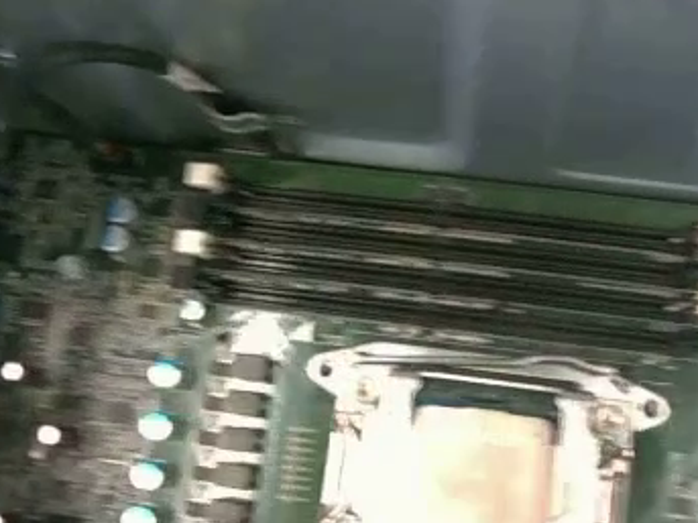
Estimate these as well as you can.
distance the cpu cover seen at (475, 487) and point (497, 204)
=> about 8.3 cm
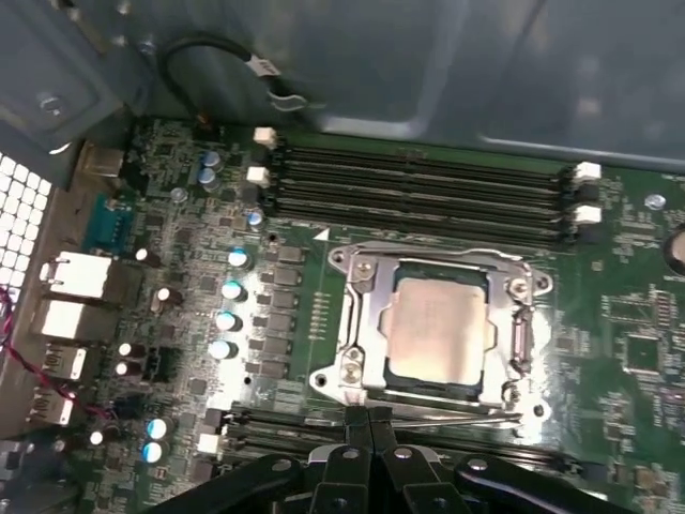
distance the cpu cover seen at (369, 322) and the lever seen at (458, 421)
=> about 5.6 cm
